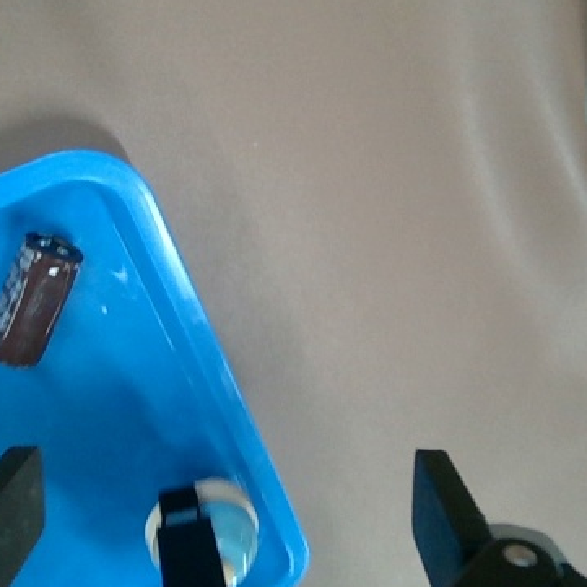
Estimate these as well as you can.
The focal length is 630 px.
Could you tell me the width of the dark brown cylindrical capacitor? 0.028 m
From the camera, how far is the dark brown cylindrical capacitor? 0.290 m
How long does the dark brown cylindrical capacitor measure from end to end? 0.065 m
